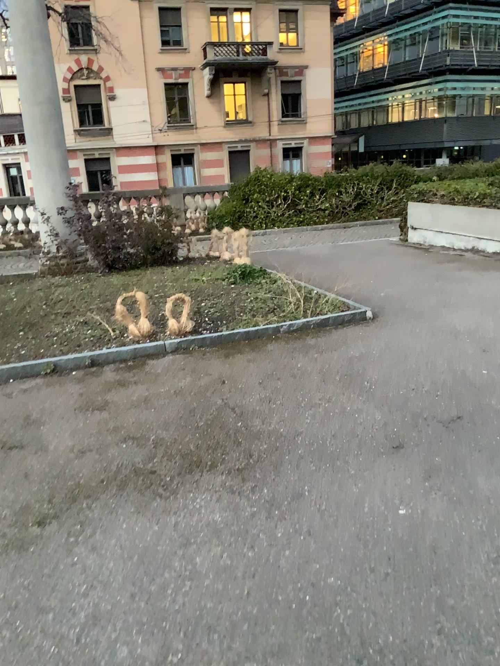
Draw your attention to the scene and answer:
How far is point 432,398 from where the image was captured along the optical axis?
3.21m

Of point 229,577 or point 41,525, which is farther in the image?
point 41,525

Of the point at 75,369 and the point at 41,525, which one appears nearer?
the point at 41,525

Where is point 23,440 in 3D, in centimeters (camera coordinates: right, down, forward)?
(-126, 64, 309)

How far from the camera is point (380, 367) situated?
372 centimetres

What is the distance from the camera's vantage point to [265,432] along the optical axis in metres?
2.99

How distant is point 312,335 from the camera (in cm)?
441

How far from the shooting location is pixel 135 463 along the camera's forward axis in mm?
2768

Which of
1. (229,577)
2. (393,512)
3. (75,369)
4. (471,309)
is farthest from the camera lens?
(471,309)

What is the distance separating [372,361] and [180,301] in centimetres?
168

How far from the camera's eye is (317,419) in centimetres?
309

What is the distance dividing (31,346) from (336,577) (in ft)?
10.9

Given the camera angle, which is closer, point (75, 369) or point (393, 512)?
point (393, 512)

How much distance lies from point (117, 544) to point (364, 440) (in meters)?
1.31

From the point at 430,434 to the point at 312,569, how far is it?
1.13 metres

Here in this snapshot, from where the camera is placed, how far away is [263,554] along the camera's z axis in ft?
6.85

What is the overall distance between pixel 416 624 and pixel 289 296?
3.21 meters

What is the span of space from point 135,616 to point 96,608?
0.49 ft

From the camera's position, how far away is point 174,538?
2.21 m

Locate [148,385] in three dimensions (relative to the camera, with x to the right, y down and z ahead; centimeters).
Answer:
(-67, 40, 370)

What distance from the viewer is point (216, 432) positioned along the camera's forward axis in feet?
9.95

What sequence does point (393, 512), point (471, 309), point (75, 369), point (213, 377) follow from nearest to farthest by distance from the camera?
point (393, 512)
point (213, 377)
point (75, 369)
point (471, 309)

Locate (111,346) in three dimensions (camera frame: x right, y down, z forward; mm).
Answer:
(-1074, 160, 4332)
